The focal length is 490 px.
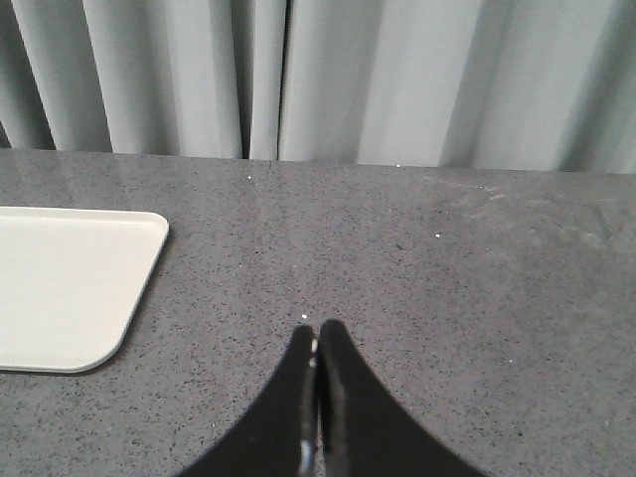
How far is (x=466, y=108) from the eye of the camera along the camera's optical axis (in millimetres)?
679

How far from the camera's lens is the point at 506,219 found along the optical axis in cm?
61.5

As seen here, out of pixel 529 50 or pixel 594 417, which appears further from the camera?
pixel 529 50

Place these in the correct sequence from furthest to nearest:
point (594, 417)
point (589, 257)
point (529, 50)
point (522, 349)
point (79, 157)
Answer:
point (79, 157) → point (529, 50) → point (589, 257) → point (522, 349) → point (594, 417)

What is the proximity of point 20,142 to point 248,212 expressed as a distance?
1.256ft

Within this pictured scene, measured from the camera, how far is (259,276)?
51.4 centimetres

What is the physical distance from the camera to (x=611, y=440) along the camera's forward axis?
0.379 meters

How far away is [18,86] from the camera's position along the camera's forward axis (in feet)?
2.253

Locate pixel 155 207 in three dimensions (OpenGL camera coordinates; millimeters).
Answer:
(-198, 25, -608)

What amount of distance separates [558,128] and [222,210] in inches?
18.82

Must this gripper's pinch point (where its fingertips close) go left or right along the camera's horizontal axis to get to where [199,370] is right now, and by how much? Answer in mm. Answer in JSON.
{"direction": "left", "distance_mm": 101}

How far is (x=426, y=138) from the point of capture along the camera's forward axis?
70.2 cm

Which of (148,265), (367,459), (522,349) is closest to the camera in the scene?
(367,459)

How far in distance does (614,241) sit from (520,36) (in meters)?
0.281

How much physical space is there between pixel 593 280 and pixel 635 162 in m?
0.288

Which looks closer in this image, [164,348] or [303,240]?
[164,348]

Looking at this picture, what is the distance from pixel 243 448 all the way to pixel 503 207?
628 mm

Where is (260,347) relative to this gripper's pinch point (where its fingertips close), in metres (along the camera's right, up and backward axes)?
(-0.051, -0.076, -0.323)

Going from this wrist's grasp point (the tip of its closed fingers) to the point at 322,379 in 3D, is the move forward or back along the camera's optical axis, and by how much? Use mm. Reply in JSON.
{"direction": "back", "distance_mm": 27}

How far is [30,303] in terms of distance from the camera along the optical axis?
1.538ft

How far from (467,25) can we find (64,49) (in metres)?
0.524

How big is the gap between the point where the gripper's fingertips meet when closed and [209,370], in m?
0.328

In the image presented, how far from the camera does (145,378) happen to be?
0.409 meters

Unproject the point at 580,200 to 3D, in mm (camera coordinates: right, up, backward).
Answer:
(355, 36, -659)

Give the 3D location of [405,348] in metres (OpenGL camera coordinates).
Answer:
(0.082, -0.110, -0.444)

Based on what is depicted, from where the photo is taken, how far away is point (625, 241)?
0.586 m
